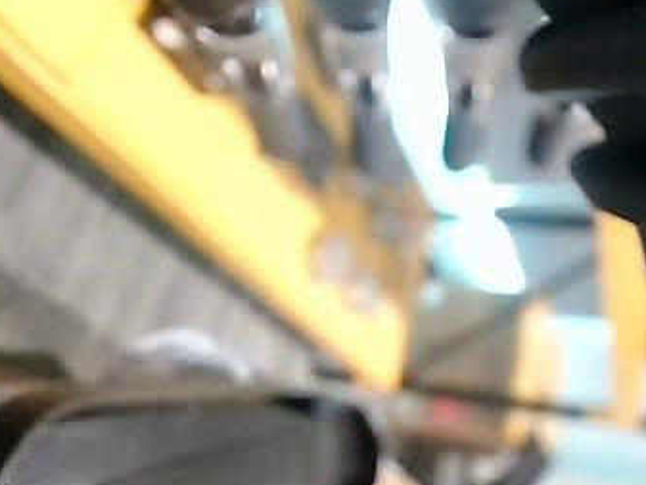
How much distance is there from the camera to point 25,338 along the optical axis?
0.763m

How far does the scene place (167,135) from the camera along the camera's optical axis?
65.7 centimetres

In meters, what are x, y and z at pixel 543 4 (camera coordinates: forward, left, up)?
(0.063, -0.024, 0.026)

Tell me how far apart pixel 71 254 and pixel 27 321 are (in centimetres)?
10.1

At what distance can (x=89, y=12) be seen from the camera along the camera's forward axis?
56.5 cm

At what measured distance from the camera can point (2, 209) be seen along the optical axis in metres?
0.732

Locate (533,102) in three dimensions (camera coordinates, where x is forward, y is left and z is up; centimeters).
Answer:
(10.9, -4.1, 2.7)

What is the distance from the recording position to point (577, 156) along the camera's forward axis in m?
0.069

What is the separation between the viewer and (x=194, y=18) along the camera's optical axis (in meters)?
0.111

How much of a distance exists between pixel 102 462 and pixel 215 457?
0.218 feet

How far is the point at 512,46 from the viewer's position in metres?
0.106

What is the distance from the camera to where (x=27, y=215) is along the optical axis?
75.8cm

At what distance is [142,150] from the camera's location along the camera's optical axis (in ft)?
2.065

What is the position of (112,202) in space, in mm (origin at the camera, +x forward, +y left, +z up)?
(862, 290, 54)

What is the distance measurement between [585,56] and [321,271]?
2.880ft
